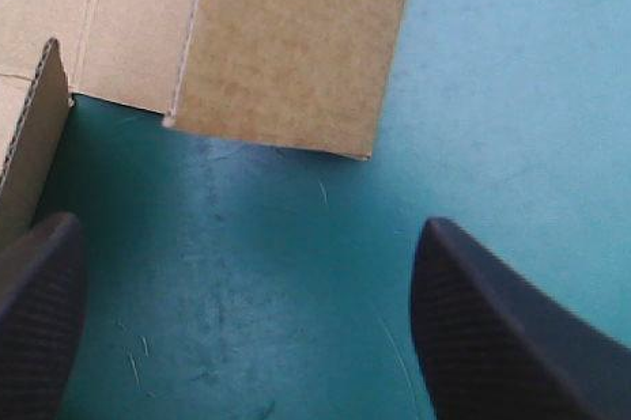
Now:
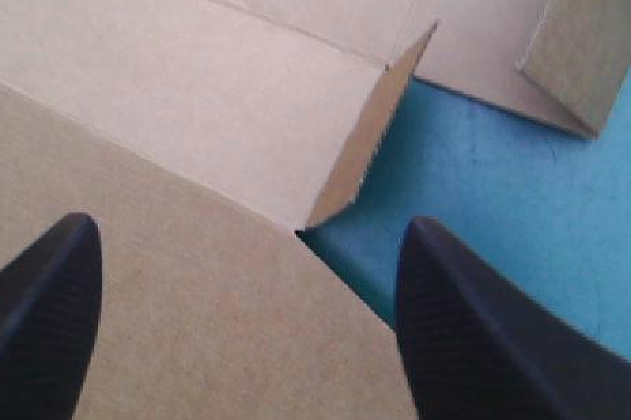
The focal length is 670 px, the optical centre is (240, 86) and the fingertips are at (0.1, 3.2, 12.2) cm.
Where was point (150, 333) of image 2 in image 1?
out of view
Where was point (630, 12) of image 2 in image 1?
out of view
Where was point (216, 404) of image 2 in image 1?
out of view
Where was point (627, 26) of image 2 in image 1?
out of view
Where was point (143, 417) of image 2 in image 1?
out of view
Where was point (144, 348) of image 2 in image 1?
out of view
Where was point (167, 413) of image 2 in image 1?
out of view
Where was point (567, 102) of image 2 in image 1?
[297, 138]
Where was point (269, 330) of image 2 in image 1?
out of view
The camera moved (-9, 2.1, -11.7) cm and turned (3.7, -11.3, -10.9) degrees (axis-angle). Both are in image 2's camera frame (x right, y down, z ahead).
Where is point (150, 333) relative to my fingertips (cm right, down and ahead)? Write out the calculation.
Match in image 1: out of view, so can't triangulate
Depth ~ 34.4 cm
Right of the camera = (x - centre x) * depth / focal length = (150 - 240) * 34.4 / 670 = -4.6 cm
Down from the camera = (y - centre y) * depth / focal length = (333 - 86) * 34.4 / 670 = 12.7 cm
Offset = (right, down, depth) - fingertips = (-4.6, 12.7, 34.4) - (0.1, 3.2, 12.2) = (-4.7, 9.5, 22.2) cm
Between the fingers? no
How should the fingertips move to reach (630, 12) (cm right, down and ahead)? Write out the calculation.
Match in image 1: out of view, so can't triangulate
Depth ~ 29.4 cm
Right of the camera ~ 16.9 cm
Down from the camera ~ -3.2 cm
Offset = (right, down, depth) - fingertips = (16.9, -3.2, 29.4) - (0.1, 3.2, 12.2) = (16.8, -6.4, 17.2) cm
Between the fingers? no
